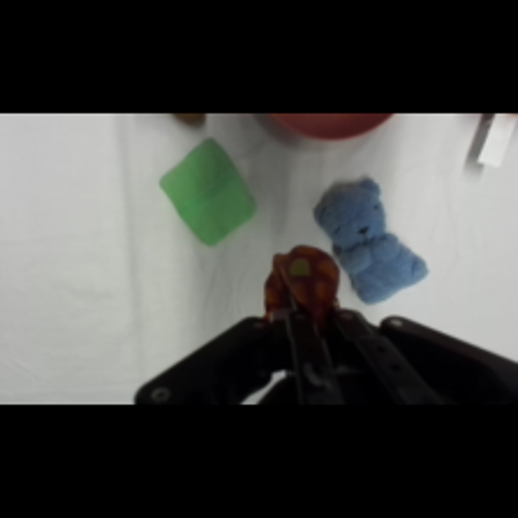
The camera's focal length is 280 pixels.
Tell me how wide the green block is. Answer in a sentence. The green block is roughly 0.076 m across.
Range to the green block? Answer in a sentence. Looking through the camera, the green block is about 0.296 m away.
